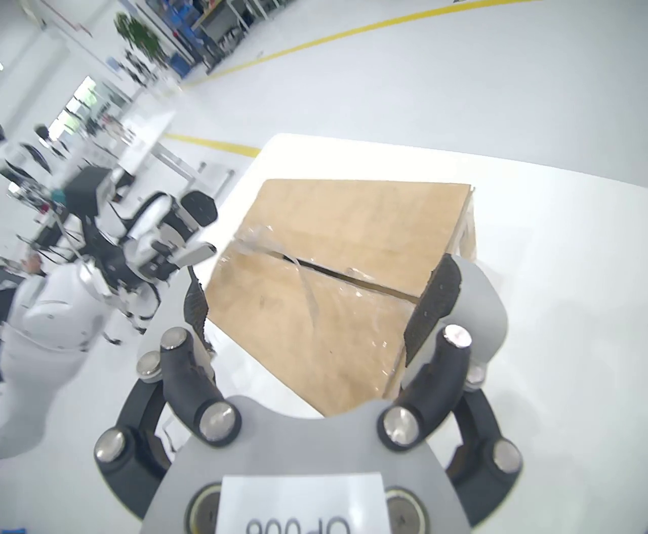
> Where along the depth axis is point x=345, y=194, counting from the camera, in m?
approximately 0.292 m
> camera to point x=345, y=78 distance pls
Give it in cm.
approximately 184.1 cm
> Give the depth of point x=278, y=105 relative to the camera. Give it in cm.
approximately 225.1 cm
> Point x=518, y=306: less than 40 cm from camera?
yes
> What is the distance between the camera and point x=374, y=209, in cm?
approximately 25.9 cm
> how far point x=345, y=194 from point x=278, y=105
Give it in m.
approximately 2.422 m
